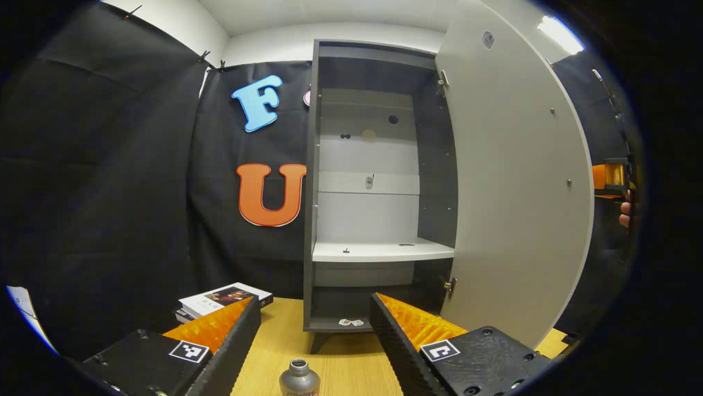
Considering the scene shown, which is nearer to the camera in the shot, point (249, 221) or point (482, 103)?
point (482, 103)

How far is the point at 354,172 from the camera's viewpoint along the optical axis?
0.715m

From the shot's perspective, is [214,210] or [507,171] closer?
[507,171]

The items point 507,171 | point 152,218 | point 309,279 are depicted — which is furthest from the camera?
point 152,218

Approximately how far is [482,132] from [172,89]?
1152 mm

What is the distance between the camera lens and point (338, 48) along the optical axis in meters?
0.463

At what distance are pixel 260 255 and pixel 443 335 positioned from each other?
0.888 metres

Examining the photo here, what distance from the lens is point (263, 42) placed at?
130.5cm

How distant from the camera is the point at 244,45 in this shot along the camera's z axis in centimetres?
129.0

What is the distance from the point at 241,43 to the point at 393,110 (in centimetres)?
167.8

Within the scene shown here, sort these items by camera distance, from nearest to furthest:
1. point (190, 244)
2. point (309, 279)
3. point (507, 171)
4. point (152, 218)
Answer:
1. point (507, 171)
2. point (309, 279)
3. point (152, 218)
4. point (190, 244)

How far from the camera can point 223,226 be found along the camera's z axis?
2.721 ft

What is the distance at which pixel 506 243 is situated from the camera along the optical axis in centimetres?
31.7

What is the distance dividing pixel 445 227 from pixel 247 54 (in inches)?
75.71

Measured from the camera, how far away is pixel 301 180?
2.881ft

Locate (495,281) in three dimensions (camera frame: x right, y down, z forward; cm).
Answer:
(27.8, 17.3, 32.4)

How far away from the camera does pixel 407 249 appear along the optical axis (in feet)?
1.645

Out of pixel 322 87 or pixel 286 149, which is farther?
pixel 286 149

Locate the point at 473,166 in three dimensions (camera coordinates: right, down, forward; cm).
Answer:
(27.0, -7.7, 42.7)

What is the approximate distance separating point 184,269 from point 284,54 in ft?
5.833

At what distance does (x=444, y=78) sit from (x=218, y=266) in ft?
3.882

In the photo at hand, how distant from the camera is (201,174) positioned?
81.0cm

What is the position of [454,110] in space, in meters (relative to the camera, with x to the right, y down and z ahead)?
(0.266, -0.245, 0.471)
